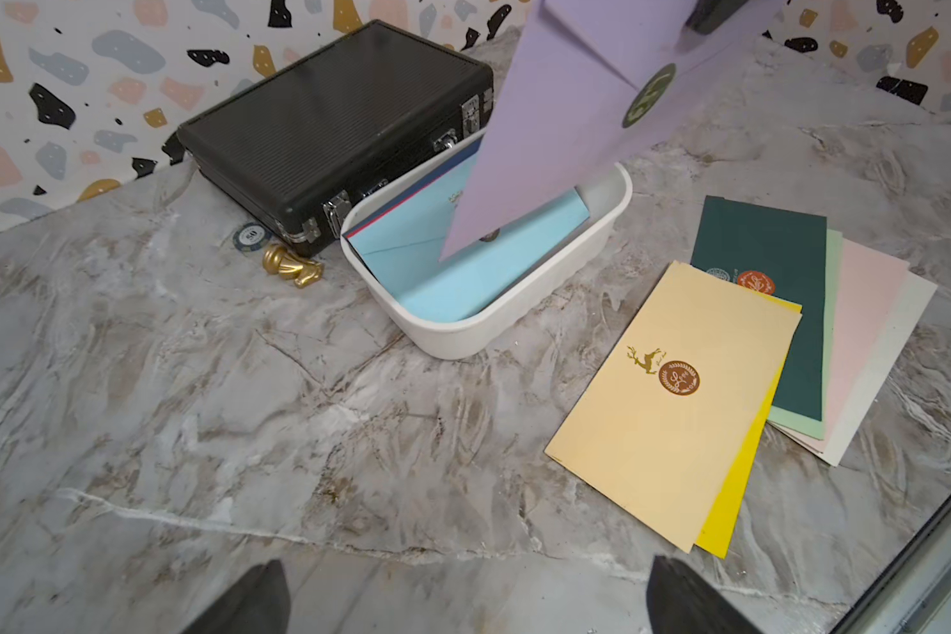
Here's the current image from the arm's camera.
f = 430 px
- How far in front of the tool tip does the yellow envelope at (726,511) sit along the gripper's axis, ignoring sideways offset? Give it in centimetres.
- about 15 centimetres
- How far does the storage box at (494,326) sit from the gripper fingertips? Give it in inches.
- about 10 inches
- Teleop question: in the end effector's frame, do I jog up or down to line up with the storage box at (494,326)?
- down
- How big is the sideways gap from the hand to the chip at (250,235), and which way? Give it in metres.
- 0.22 metres left
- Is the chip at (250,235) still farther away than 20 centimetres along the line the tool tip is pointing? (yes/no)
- yes
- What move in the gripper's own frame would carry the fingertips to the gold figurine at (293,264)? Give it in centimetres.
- 16 centimetres left, 4 centimetres down, 33 centimetres forward
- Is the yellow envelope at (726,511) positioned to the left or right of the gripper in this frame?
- right
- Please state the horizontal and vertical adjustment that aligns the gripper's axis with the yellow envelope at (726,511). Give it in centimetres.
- 18 centimetres right, 14 centimetres down
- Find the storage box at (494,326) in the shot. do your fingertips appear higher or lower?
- lower
